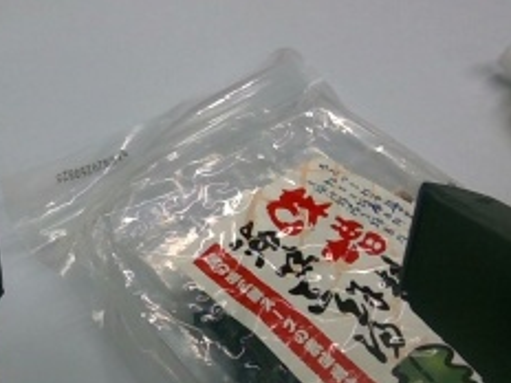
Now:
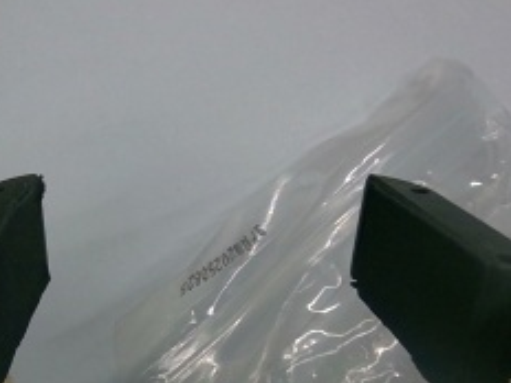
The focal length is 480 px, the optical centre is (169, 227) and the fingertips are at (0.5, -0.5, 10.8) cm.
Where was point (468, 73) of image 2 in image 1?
[298, 57]
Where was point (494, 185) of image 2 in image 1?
[294, 128]
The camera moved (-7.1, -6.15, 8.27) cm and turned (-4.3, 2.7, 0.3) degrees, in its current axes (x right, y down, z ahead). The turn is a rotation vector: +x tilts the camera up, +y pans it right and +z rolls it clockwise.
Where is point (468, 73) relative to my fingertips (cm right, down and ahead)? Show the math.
Same point in image 1: (298, 57)
Lens distortion: small
With the camera's turn undone = (298, 57) rotated by (4.3, -2.7, -0.3) degrees = (277, 17)
Disparity in x = 277 − 468 = -191 px
Pixels from centre = 277 − 169 = 108 px
Depth = (focal length × move right − pixels from centre × move ahead) / disparity = (480 × (-7.1) − 108 × 8.27) / (-191) = (-3408 − 893.16) / (-191) = -4301.16 / (-191) = 22.5 cm
Right of the camera ≈ 14.2 cm
Down from the camera ≈ -7.3 cm
Offset = (right, down, depth) − fingertips = (14.2, -7.3, 22.5) − (0.5, -0.5, 10.8) = (13.7, -6.8, 11.7) cm
Would closing now pinch that exact spot? no
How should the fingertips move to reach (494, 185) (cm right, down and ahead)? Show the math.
Same point in image 1: (294, 128)
Lens distortion: small
With the camera's turn undone = (294, 128) rotated by (4.3, -2.7, -0.3) degrees = (272, 91)
Disparity in x = 272 − 494 = -222 px
Pixels from centre = 272 − 169 = 103 px
Depth = (focal length × move right − pixels from centre × move ahead) / disparity = (480 × (-7.1) − 103 × 8.27) / (-222) = (-3408 − 851.81) / (-222) = -4259.81 / (-222) = 19.2 cm
Right of the camera = (x − centre x) × depth / focal length = (494 − 169) × 19.2 / 480 = 13.0 cm
Down from the camera = (y − centre y) × depth / focal length = (185 − 227) × 19.2 / 480 = -1.7 cm
Offset = (right, down, depth) − fingertips = (13.0, -1.7, 19.2) − (0.5, -0.5, 10.8) = (12.5, -1.2, 8.4) cm
Would closing now pinch that exact spot? no
